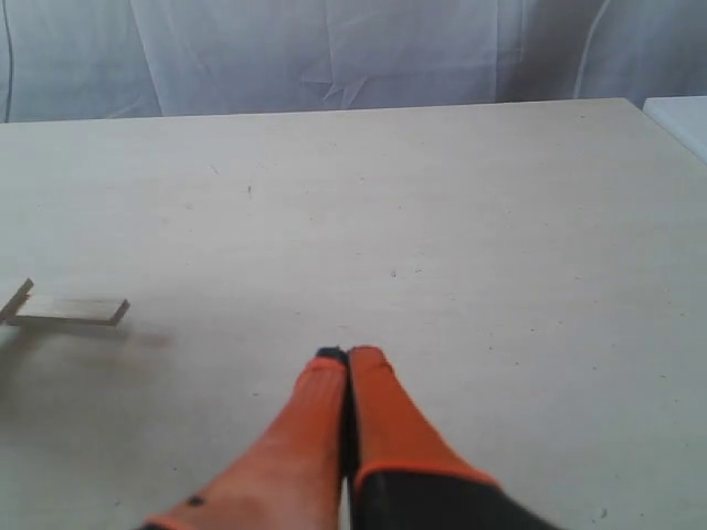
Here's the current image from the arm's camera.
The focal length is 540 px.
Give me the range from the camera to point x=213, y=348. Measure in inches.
14.0 in

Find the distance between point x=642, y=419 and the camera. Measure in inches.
12.0 in

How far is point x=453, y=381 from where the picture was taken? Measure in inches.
13.0 in

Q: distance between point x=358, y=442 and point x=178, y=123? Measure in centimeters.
62.0 cm

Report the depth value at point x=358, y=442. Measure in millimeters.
93 mm

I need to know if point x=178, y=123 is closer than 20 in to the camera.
no

